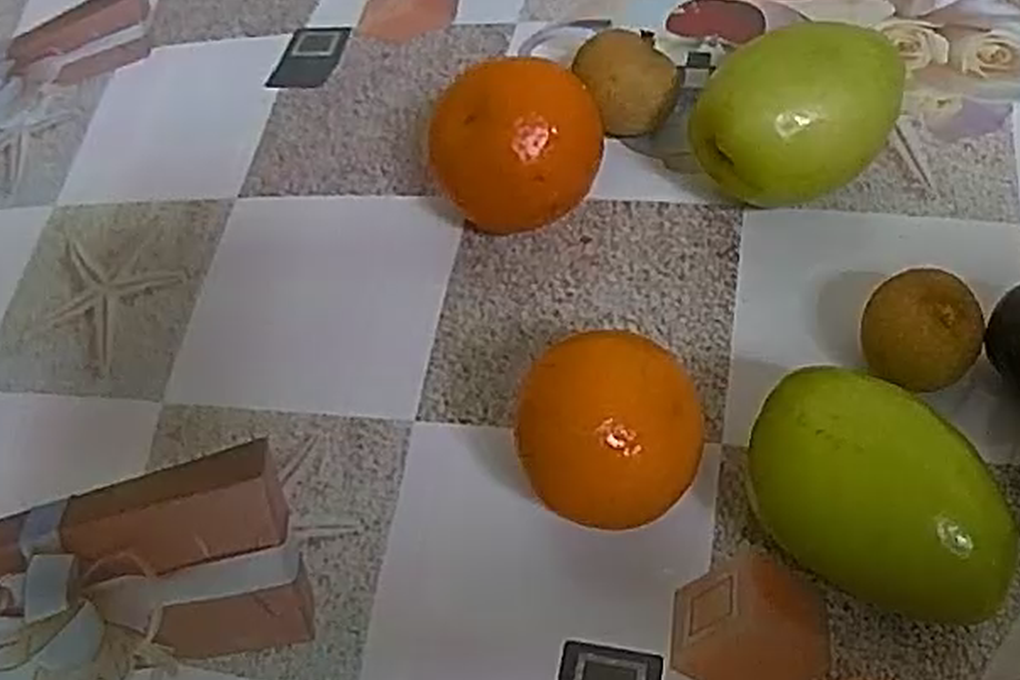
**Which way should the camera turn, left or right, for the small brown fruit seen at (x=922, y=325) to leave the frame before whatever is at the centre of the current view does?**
Left

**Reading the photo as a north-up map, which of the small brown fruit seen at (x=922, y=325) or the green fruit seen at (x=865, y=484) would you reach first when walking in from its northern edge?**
The small brown fruit

